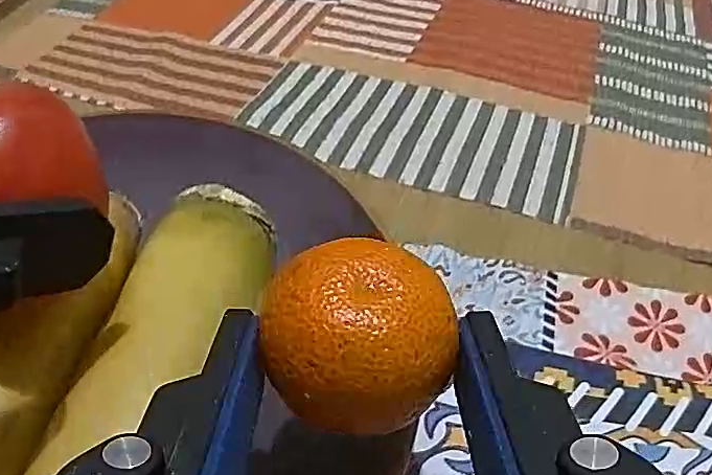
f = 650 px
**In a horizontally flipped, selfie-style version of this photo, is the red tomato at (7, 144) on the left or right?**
right

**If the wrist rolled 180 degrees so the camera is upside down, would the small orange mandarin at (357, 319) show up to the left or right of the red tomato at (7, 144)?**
left

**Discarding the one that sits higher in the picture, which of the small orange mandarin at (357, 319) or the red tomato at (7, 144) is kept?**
the small orange mandarin

